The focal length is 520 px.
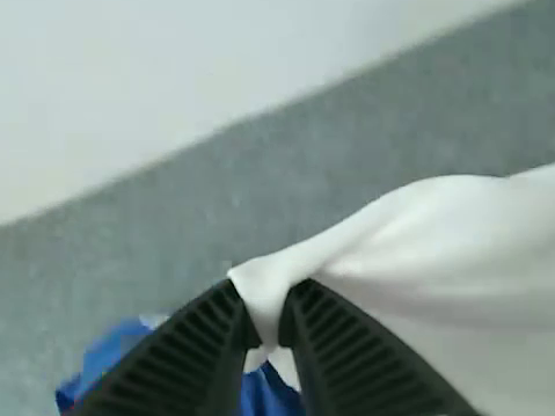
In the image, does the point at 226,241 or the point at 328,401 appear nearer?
the point at 328,401

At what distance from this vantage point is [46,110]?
49.8 cm

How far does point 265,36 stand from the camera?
0.479 meters

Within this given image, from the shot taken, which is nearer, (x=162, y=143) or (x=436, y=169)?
(x=436, y=169)

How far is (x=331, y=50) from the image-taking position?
0.499 meters

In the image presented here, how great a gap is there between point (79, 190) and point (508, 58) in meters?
0.454

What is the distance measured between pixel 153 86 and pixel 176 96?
0.081ft

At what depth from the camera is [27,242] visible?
0.574 meters

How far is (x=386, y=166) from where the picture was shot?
439mm

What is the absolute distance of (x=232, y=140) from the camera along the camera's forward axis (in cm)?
53.1

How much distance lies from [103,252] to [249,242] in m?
0.159

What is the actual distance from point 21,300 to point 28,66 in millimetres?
226

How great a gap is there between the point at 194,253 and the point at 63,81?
0.193m

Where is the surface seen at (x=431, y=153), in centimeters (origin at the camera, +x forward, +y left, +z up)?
(42.7, -12.8, 4.5)

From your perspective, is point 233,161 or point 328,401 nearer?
point 328,401

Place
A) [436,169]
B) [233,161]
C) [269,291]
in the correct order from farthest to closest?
[233,161] > [436,169] > [269,291]

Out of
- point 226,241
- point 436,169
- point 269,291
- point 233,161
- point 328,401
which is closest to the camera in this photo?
point 328,401

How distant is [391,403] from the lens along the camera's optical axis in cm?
8.4

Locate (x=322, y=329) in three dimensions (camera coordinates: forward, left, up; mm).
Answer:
(108, -9, -25)

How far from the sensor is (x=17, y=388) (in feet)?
1.558

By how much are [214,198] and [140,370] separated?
406 millimetres

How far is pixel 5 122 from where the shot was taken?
1.639 ft

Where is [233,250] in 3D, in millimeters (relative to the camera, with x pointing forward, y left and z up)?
(457, 38, -37)
